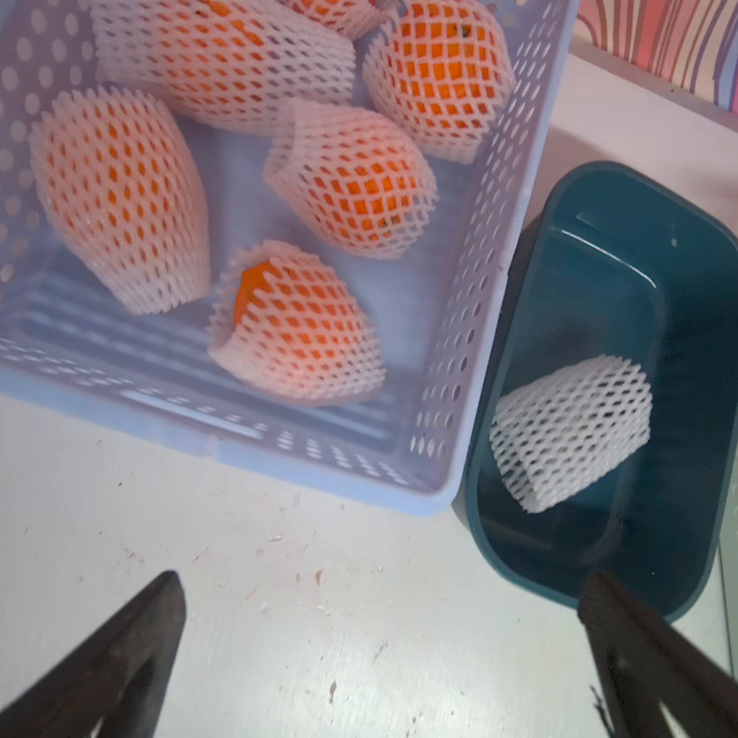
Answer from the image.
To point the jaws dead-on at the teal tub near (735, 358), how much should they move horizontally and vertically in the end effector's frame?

Right: 23.1 centimetres; down: 3.1 centimetres

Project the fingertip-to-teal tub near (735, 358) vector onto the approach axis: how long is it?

17.8 centimetres

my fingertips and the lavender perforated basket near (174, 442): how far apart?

11.4 centimetres

